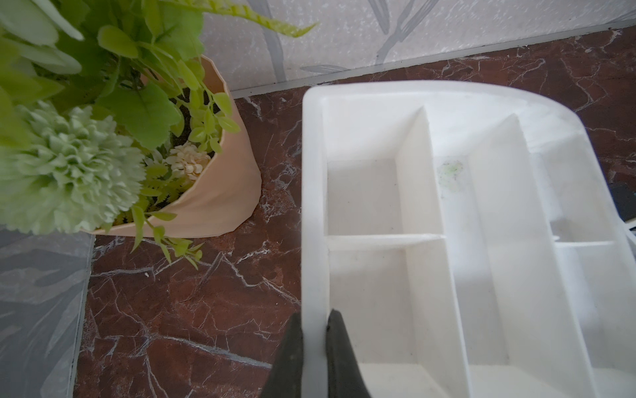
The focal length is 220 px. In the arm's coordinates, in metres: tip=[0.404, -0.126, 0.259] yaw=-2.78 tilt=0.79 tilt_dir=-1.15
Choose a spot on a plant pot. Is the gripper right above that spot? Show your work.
Plant pot: at (220, 193)
Spot straight below the gripper: (317, 324)
Offset right in the image ≈ -0.108 m
Offset up in the image ≈ 0.095 m
Image right, in the arm's axes = (cos(yaw), sin(yaw)) = (cos(-2.78), sin(-2.78)) = (-0.935, -0.354)
Image up, in the arm's axes = (-sin(yaw), cos(yaw)) = (0.354, -0.935)
Move = offset right · image right + offset up · image up = -0.108 · (-0.935, -0.354) + 0.095 · (0.354, -0.935) = (0.135, -0.051) m
Goal = tip + move = (0.404, -0.126) + (0.135, -0.051) = (0.539, -0.177) m
Distance to move = √(0.135² + (-0.051)²) = 0.144 m
Lined up (within 0.02 m)? 0.144 ≥ 0.02, so no
